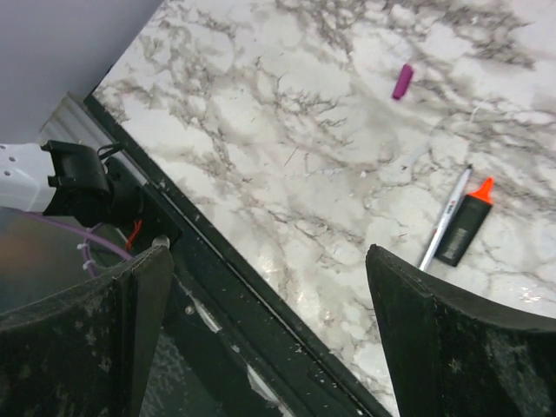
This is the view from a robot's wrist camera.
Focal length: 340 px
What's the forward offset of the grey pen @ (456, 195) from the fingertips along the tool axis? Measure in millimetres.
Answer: 162 mm
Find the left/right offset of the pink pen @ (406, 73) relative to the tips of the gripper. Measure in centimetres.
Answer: Right: 15.7 cm
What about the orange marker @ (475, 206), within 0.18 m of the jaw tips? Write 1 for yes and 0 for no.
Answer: 0
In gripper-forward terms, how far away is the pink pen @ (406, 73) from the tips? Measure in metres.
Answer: 0.303 m
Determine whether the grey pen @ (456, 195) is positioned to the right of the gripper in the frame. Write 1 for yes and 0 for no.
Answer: 1
